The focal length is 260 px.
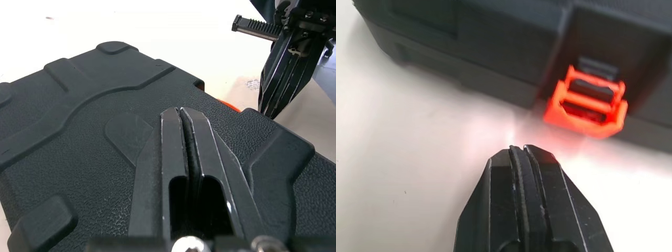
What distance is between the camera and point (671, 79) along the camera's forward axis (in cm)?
8.7

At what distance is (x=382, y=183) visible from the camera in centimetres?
10.4

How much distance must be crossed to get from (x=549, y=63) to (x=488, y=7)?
29 mm

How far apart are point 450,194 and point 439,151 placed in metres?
0.019

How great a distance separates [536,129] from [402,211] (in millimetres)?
65

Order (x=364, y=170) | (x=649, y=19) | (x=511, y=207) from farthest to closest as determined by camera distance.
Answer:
(x=364, y=170), (x=649, y=19), (x=511, y=207)

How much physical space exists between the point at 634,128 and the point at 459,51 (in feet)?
0.259

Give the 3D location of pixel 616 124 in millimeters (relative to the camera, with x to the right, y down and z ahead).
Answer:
(40, 0, 95)

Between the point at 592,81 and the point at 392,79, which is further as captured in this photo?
the point at 392,79

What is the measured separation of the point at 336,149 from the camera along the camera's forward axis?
10.9 centimetres

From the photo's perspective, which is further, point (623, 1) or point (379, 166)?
point (379, 166)

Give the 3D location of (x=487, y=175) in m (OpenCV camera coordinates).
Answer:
(-0.005, 0.014, 0.072)

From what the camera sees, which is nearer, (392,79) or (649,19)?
(649,19)

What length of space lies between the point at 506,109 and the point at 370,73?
0.222 feet

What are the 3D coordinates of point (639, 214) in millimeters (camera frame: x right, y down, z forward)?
(56, 36, 107)

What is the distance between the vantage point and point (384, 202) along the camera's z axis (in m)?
0.101

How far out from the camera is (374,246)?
0.307 ft

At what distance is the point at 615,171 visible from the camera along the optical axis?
114 millimetres

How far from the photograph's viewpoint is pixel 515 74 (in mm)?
106

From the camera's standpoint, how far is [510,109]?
0.124 meters

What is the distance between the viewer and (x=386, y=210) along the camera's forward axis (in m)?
0.100

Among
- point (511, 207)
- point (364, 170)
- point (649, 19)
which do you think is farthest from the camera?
point (364, 170)

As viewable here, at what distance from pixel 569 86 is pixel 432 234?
75 millimetres
